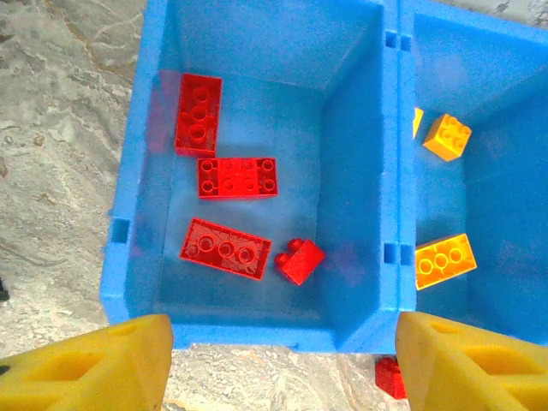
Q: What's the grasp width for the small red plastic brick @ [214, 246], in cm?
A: 3.2cm
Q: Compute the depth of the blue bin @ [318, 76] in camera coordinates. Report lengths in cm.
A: 29.7cm
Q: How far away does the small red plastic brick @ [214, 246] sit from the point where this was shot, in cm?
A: 25.4cm
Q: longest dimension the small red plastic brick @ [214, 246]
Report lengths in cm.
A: 6.5cm
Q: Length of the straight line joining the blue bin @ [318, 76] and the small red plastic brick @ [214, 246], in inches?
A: 6.8in
